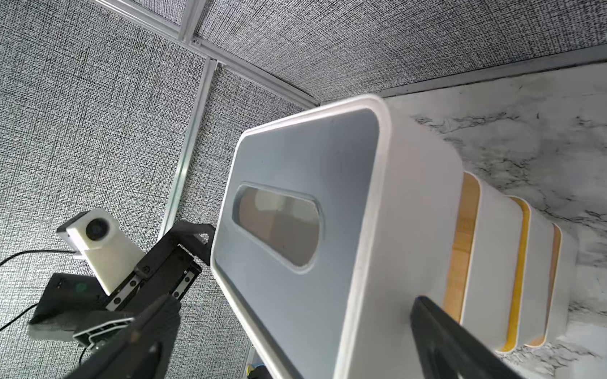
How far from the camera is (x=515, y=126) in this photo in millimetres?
393

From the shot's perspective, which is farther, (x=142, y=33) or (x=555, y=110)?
(x=142, y=33)

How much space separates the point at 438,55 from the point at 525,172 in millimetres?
236

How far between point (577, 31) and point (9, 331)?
1245mm

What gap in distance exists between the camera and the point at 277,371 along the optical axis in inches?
4.32

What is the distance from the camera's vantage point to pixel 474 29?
367 mm

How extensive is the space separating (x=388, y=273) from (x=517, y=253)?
0.196 metres

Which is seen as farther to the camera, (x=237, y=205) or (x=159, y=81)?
(x=159, y=81)

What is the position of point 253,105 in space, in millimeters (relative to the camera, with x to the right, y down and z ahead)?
(-174, -271, 813)

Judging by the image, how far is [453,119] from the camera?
475 millimetres

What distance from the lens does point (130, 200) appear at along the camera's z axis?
2.232 ft

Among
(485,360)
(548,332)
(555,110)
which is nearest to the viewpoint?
(485,360)

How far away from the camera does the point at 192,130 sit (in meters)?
0.717

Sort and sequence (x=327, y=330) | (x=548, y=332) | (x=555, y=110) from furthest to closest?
(x=555, y=110), (x=548, y=332), (x=327, y=330)

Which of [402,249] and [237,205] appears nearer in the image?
[402,249]

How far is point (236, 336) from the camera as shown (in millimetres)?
928

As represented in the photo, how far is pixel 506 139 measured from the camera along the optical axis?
0.400 m

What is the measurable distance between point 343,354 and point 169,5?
2.501ft

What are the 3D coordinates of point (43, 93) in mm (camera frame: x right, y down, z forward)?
(-635, -219, 557)

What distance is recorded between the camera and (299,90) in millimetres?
842

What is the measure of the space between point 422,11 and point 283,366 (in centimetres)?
46.1

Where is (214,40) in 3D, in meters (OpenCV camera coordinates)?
(-0.258, -0.399, 0.666)

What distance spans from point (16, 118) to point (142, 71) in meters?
0.296
